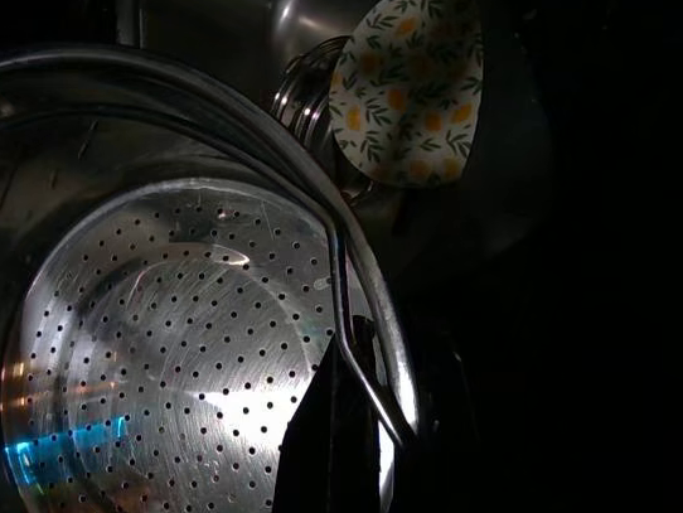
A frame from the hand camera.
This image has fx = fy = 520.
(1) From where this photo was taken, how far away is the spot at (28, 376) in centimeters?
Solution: 17.9 centimetres.
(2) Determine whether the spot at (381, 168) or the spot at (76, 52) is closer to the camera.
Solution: The spot at (76, 52).
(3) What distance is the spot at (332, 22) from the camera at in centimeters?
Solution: 55.7 centimetres.
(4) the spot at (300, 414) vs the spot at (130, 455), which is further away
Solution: The spot at (130, 455).
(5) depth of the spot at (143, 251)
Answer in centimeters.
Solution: 16.8 centimetres.
